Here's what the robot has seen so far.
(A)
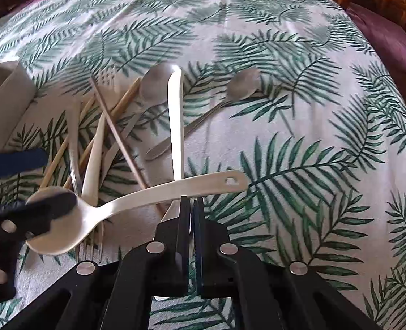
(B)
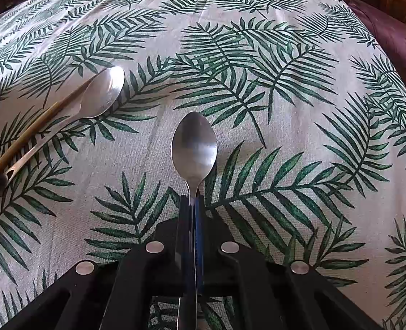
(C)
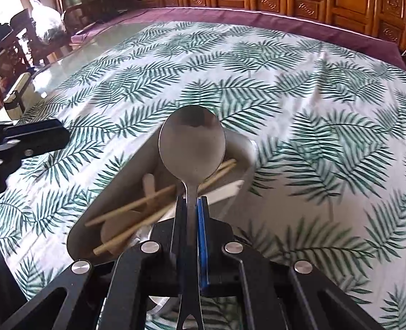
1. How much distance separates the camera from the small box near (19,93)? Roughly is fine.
About 44 centimetres.
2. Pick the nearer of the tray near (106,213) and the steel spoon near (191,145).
The steel spoon.
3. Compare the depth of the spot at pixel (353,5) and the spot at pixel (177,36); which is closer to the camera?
The spot at pixel (177,36).
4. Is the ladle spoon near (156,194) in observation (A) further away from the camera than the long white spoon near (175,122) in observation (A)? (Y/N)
N.
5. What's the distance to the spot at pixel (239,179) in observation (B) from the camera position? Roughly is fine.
About 14 centimetres.
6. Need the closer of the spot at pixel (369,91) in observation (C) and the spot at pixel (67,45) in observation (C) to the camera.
The spot at pixel (369,91) in observation (C).
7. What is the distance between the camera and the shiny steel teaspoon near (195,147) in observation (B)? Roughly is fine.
About 14 centimetres.
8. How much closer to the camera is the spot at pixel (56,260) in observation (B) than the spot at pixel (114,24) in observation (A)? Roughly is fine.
19 centimetres.
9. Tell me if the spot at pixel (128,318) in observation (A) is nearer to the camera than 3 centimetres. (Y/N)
N.
